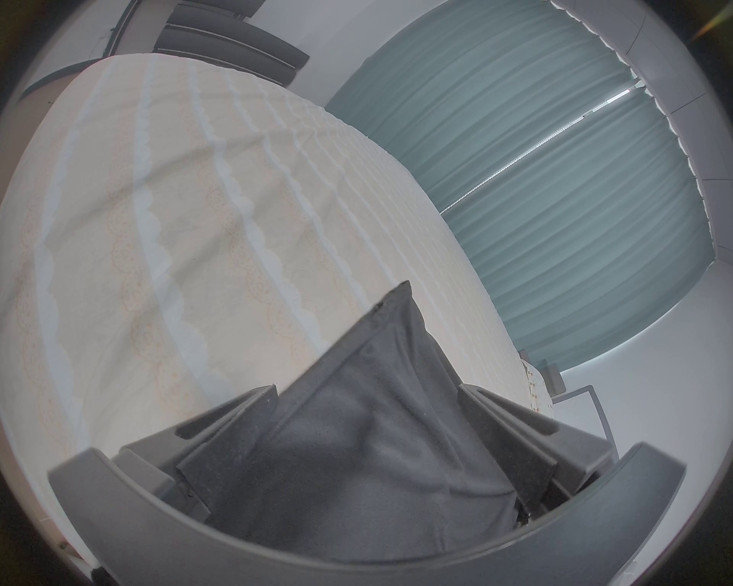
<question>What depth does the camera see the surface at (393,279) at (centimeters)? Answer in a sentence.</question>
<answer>The surface at (393,279) has a depth from the camera of 27.0 cm.</answer>
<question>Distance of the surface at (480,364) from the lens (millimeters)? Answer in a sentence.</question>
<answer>The distance between the lens and the surface at (480,364) is 397 mm.</answer>
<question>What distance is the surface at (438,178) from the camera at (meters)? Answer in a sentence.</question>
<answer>Looking through the camera, the surface at (438,178) is about 1.328 m away.</answer>
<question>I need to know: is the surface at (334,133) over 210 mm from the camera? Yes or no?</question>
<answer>Yes</answer>
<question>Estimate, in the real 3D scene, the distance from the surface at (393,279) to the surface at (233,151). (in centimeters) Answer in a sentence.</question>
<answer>The vector from the surface at (393,279) to the surface at (233,151) has a length of 24.7 cm.</answer>
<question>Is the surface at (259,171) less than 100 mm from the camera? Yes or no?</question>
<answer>No</answer>
